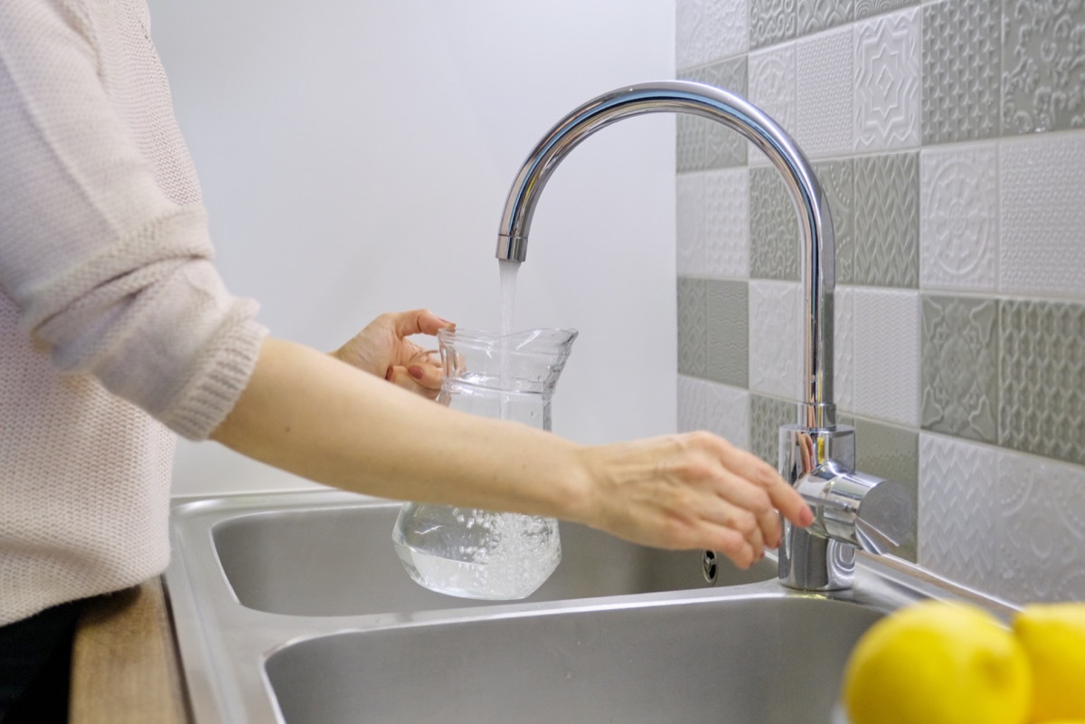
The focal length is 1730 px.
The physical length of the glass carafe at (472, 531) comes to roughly 18.0cm.
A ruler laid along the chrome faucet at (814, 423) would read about 34.2cm.
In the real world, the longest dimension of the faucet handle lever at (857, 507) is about 7.8cm.
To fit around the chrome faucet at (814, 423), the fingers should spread 21.6cm.
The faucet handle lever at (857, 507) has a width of 4.5cm.
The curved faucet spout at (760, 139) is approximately 20.6cm in width.
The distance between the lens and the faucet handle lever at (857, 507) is 107.7cm.
